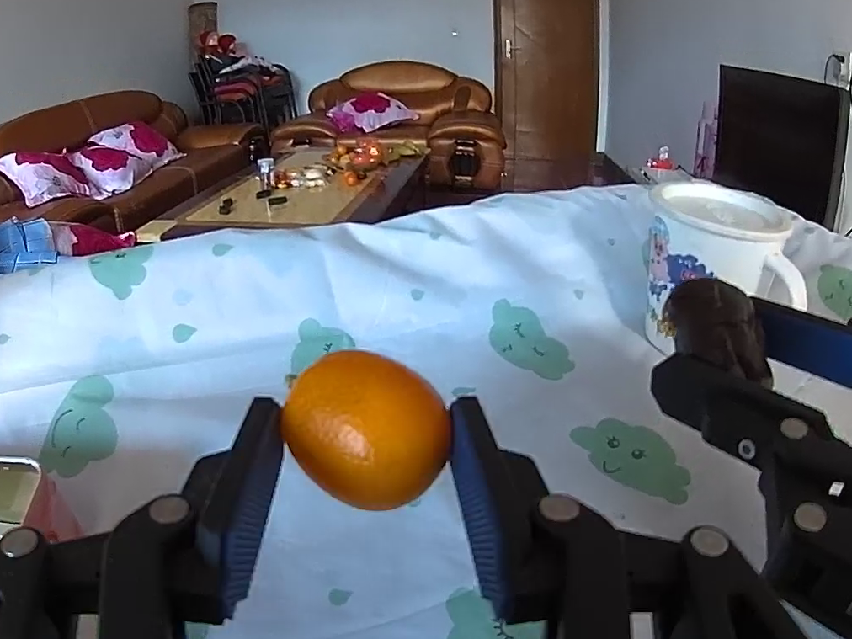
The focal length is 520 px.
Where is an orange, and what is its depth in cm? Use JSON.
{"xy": [367, 430], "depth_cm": 10.3}
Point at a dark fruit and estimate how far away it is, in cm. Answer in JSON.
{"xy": [716, 319], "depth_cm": 11.7}
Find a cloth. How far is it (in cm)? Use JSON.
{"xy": [211, 312], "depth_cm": 29.4}
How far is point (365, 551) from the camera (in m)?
0.182
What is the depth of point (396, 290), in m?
0.314
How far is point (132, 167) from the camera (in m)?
2.414
